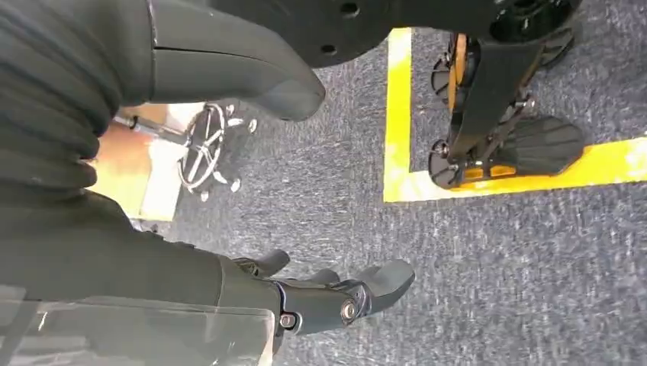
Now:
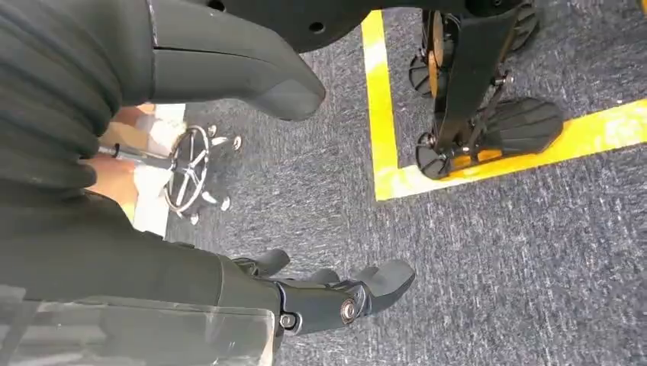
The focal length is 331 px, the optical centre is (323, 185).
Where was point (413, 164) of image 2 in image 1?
[425, 170]
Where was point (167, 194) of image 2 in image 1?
[180, 169]
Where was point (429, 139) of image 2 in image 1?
[443, 148]
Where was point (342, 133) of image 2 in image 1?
[358, 129]
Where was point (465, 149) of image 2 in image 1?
[478, 162]
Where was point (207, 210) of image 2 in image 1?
[217, 189]
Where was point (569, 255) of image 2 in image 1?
[570, 283]
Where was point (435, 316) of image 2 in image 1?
[427, 324]
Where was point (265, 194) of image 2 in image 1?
[274, 180]
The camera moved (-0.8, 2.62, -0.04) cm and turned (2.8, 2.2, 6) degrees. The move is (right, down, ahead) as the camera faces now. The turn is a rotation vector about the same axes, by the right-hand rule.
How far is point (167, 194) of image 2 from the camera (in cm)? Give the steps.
In image 1: (180, 169)
Lens distortion: small
Corrected for the turn = (180, 169) rotated by (-2.8, -2.2, -6) degrees = (165, 201)
Disparity in y = 201 - 194 = 7 px, too small to triangulate
Depth by eye ≈ 128.9 cm
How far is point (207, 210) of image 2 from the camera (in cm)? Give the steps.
In image 1: (217, 189)
Lens distortion: small
Corrected for the turn = (217, 189) rotated by (-2.8, -2.2, -6) degrees = (204, 217)
Disparity in y = 217 - 210 = 7 px, too small to triangulate
Depth by eye ≈ 118.4 cm
